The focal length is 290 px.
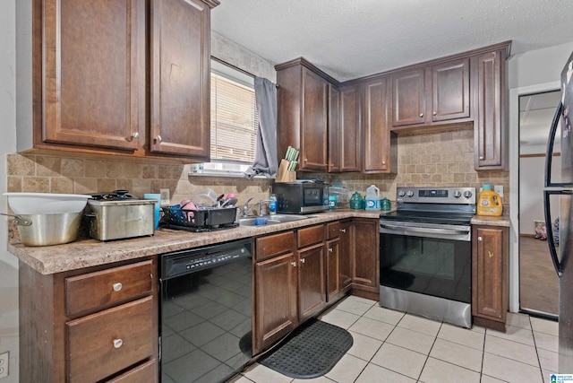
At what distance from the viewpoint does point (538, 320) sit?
2.60m

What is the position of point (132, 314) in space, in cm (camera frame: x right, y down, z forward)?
(-66, 53, 126)

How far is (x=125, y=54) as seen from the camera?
1547 millimetres

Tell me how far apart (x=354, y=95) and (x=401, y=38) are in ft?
3.28

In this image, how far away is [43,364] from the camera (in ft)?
3.80

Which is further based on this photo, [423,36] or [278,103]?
[278,103]

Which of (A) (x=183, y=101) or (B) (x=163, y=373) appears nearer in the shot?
(B) (x=163, y=373)

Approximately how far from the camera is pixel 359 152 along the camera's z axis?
11.4ft

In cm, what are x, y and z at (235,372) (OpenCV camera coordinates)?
(-31, 110, 177)

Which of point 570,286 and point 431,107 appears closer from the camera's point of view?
point 570,286

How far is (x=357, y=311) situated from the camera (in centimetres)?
276

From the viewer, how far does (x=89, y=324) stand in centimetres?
113

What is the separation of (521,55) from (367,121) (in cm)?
153

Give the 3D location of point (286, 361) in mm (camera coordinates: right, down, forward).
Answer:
(-3, 1155, 1976)

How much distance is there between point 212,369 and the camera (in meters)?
1.61

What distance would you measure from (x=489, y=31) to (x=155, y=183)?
2.94 metres

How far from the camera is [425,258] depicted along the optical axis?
103 inches

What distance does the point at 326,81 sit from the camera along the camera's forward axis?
11.0 ft

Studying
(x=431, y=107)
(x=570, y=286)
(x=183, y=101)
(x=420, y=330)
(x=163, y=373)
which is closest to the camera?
(x=570, y=286)

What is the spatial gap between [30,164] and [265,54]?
83.4 inches

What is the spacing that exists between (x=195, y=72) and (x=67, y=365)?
1.65 metres

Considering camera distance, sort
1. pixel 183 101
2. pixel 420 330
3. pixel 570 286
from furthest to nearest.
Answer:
pixel 420 330 > pixel 183 101 > pixel 570 286

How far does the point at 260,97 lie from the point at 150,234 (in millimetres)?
1763
